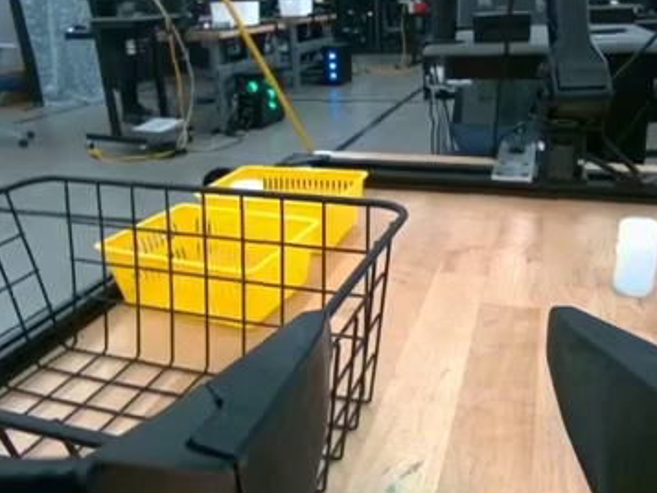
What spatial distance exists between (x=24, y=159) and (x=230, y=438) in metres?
4.415

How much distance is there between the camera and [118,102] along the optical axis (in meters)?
4.242

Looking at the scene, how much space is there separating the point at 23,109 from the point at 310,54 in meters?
2.428

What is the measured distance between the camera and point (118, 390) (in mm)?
424

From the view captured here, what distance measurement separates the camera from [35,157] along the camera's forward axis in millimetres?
4026

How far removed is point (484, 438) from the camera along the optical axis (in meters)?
0.353

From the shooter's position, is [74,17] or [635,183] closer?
[635,183]

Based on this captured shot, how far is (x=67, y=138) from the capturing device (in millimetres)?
4485

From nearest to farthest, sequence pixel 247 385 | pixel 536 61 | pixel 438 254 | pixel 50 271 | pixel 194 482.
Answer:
pixel 194 482
pixel 247 385
pixel 438 254
pixel 536 61
pixel 50 271

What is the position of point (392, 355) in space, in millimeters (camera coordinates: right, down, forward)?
(48, 80, 440)

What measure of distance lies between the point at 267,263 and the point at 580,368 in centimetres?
40.1

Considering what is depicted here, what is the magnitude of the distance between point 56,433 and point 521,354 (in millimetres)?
313

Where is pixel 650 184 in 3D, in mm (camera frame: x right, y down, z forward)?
(394, -75, 689)

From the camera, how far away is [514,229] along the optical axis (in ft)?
2.104

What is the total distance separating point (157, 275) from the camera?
0.497m

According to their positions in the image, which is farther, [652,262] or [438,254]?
[438,254]

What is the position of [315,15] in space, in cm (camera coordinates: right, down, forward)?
(-9.7, -188.3, 480.2)

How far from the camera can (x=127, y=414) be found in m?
0.401

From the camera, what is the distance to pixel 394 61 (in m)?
5.261

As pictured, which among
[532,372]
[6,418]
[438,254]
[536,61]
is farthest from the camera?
[536,61]

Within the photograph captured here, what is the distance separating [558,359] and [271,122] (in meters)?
4.764

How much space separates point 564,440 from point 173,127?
409.8 cm
